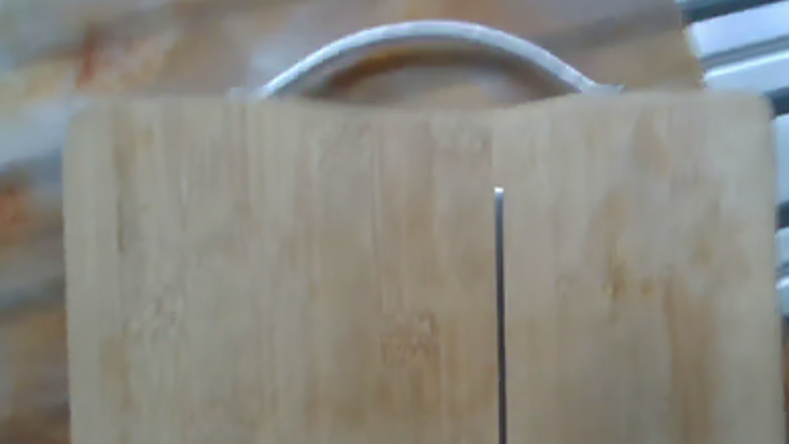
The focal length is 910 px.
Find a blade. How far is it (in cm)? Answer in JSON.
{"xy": [501, 372], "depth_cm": 30.6}
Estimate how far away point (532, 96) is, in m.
0.322
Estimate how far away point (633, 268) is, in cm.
31.0
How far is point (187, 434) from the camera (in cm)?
29.8
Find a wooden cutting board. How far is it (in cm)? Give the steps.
Location: (280, 224)
Edges: (72, 412), (780, 383)
Span in the image = sqrt((780 - 72)^2 + (412 - 383)^2) = 709 px
True span ≈ 23.3 cm
Depth = focal length * true span / span in the image = 910 * 23.3 / 709 = 29.9 cm
